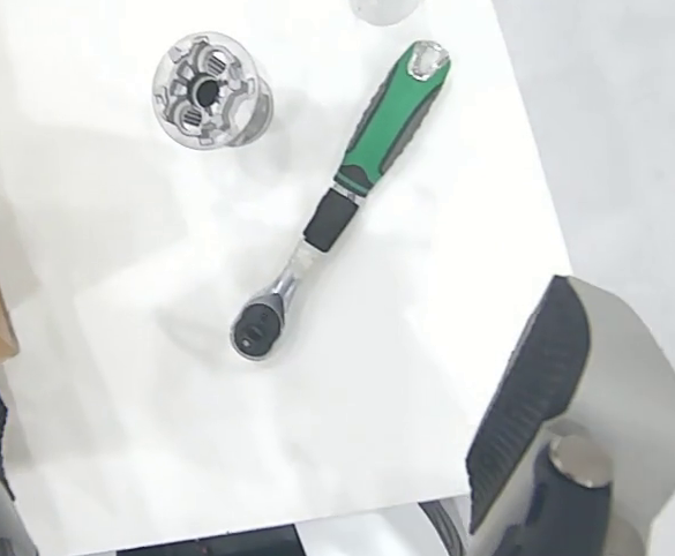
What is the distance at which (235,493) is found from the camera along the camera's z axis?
0.369m

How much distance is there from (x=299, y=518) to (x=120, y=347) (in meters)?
0.163

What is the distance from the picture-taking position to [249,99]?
0.282m

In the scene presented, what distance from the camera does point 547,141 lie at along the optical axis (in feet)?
2.953

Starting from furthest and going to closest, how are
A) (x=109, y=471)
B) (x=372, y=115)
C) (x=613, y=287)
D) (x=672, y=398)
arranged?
(x=613, y=287) → (x=109, y=471) → (x=372, y=115) → (x=672, y=398)

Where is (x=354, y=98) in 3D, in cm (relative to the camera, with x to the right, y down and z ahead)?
(0.8, -9.9, 32.4)

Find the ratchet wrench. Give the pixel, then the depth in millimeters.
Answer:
(351, 193), 316 millimeters

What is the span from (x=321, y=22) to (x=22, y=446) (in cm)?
36.6

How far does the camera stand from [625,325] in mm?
93

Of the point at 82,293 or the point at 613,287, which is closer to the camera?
the point at 82,293

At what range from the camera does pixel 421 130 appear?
0.322 metres

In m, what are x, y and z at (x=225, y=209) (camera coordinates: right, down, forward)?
(-0.073, -0.037, 0.345)

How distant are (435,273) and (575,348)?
9.50 inches

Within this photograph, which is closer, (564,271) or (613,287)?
(564,271)

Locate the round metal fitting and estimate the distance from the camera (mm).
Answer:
(214, 94), 280 mm

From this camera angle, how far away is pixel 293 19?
32.2cm

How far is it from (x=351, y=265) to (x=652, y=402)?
0.255 m

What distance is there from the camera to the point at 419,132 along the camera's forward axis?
12.68 inches

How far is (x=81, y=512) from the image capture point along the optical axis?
39.5 cm
